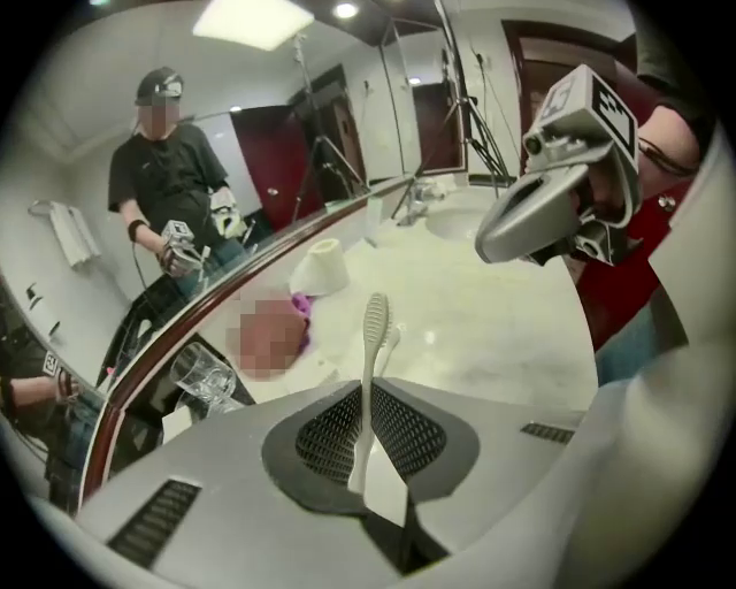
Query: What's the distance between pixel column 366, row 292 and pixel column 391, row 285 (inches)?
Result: 2.2 inches
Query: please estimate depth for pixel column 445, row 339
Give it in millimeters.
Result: 244 millimeters
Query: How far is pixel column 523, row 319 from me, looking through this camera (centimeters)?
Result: 22.9 centimeters
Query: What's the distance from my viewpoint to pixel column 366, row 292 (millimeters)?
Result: 369 millimeters
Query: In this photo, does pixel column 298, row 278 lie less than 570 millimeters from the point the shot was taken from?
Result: yes
